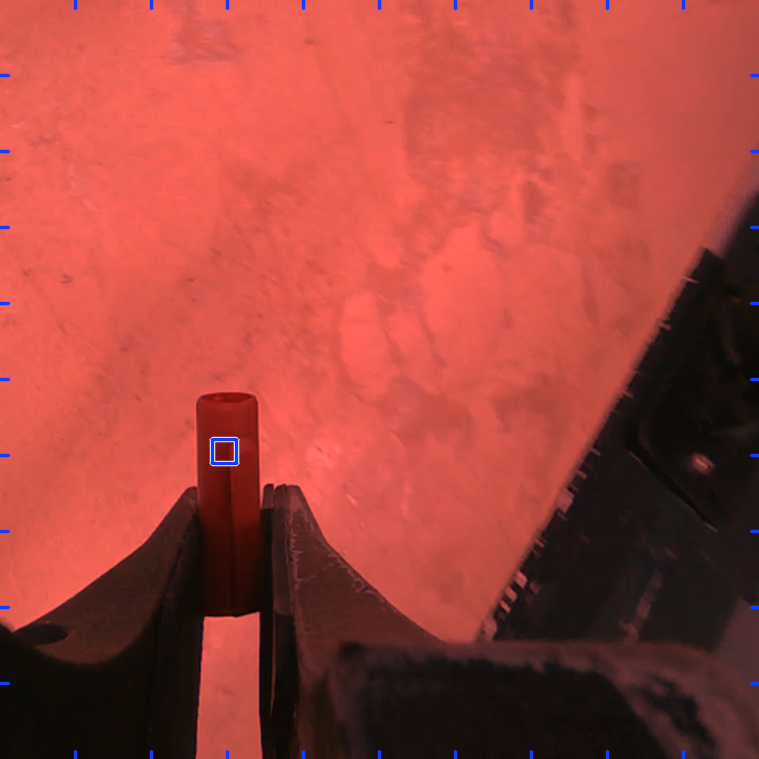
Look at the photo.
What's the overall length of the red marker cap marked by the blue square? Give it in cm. 3.8 centimeters
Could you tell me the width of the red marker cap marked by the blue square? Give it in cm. 1.0 centimeters
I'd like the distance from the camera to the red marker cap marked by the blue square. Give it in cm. 11.2 centimeters
